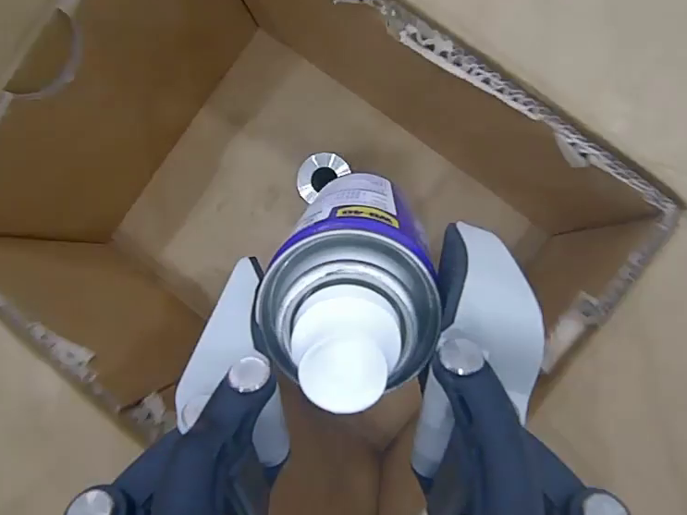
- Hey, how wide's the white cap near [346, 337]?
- Probably around 2.2 centimeters.
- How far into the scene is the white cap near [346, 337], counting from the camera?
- Around 8.8 centimeters.
